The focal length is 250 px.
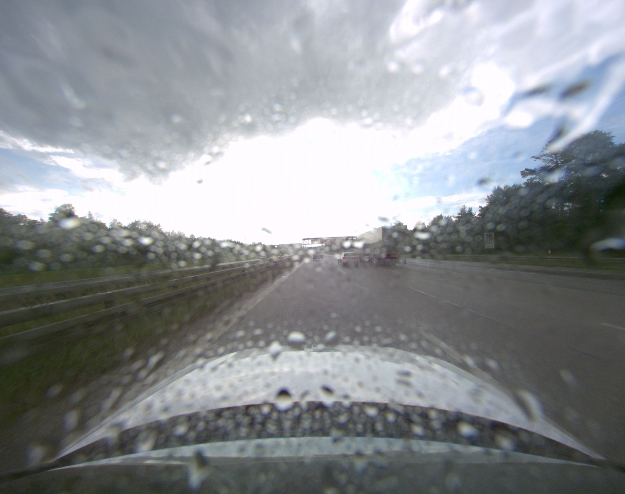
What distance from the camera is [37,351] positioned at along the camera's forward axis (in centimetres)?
292

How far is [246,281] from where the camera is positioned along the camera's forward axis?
10.8 metres

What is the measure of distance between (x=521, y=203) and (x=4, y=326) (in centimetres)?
5710

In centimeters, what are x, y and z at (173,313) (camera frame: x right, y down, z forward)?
(-306, 145, 545)

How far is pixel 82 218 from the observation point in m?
55.3

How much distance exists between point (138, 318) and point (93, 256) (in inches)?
2586

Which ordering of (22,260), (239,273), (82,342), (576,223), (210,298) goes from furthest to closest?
(22,260) > (576,223) > (239,273) > (210,298) > (82,342)

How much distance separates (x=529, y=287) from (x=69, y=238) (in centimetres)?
7219

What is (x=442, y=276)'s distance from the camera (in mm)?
14399

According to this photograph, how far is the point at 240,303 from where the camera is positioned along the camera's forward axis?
780 centimetres

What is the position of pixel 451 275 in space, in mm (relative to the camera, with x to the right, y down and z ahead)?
(8397, 1710, 14811)

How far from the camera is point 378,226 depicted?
23.7m

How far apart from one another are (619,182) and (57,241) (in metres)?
86.6

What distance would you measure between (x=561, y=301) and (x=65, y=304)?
11804 millimetres

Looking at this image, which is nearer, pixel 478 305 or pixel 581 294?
pixel 478 305

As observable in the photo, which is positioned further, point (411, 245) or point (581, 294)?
point (411, 245)

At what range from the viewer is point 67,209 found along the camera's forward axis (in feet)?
169

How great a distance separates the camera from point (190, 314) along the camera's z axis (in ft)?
18.7

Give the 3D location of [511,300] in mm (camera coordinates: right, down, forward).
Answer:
(5872, 1563, 7249)

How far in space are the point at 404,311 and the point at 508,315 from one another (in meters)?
2.28

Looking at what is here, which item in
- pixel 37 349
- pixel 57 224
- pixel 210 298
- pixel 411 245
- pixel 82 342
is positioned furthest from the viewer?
pixel 57 224

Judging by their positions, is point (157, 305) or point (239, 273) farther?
point (239, 273)

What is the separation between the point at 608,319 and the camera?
505 centimetres
